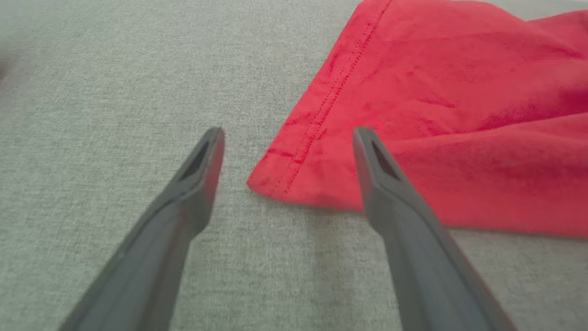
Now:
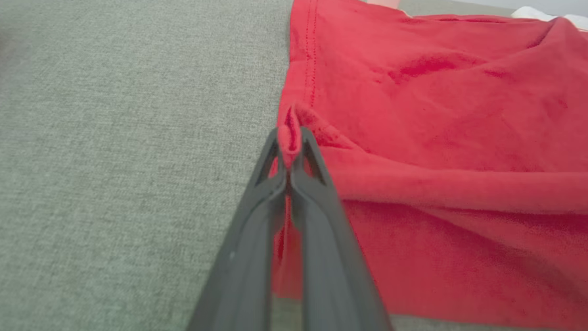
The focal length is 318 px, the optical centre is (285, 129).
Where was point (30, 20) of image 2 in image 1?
[35, 41]
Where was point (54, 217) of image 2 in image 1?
[74, 206]
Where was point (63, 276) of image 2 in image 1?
[85, 254]
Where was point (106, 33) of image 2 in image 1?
[106, 46]
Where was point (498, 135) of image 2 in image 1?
[465, 109]
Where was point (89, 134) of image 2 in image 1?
[98, 135]
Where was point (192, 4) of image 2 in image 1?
[182, 14]
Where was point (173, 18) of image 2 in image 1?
[165, 29]
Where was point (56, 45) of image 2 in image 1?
[61, 61]
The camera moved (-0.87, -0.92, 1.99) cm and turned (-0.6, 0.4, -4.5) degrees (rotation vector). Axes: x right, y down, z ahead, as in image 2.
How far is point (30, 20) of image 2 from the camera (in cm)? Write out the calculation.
Same point in image 1: (35, 41)
Lens distortion: too large to triangulate
Depth by eye ≈ 22.7 cm
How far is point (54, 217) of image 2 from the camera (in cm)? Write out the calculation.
Same point in image 1: (74, 206)
Lens distortion: too large to triangulate
Depth by eye ≈ 12.8 cm
